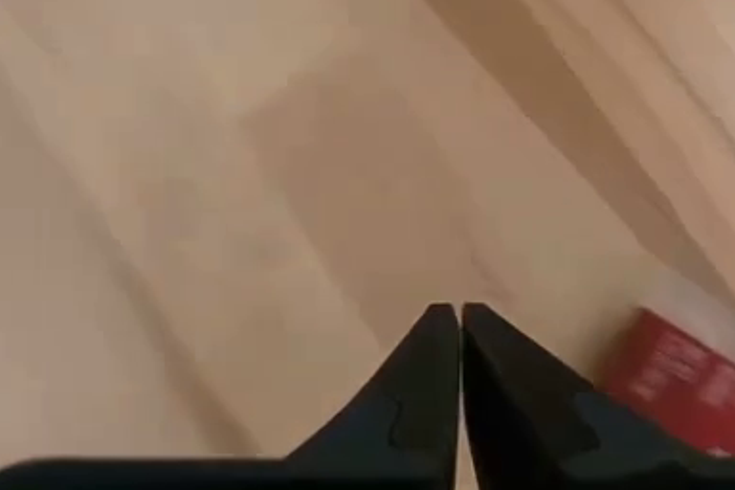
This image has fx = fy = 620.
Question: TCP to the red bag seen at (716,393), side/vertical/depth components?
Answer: Right 71 mm, then down 44 mm, then forward 39 mm.

